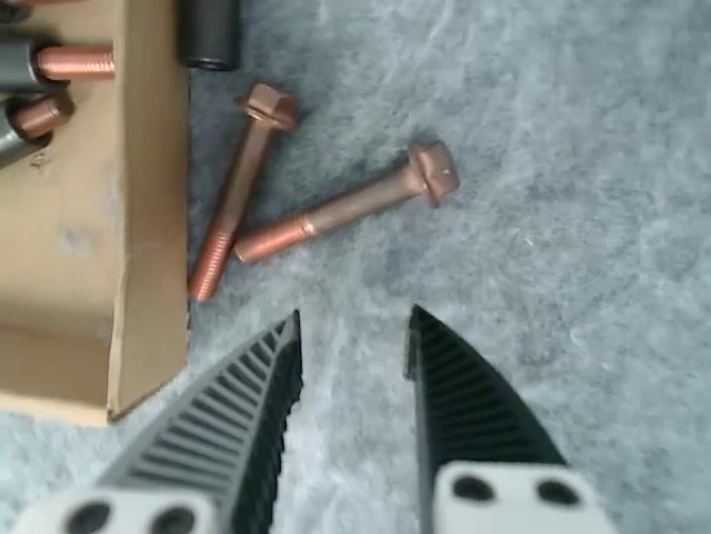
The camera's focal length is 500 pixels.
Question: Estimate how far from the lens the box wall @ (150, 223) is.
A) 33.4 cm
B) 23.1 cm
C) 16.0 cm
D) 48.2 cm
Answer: C)

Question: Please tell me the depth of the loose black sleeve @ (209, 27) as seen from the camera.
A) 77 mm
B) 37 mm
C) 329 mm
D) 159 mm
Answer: D)

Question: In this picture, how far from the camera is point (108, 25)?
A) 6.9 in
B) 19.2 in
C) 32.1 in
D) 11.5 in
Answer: A)

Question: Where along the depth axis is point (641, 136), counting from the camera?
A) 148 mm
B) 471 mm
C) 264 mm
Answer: A)

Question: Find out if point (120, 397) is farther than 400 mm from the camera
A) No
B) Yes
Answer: A)

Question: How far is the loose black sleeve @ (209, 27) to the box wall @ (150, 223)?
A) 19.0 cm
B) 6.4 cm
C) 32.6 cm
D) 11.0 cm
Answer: B)

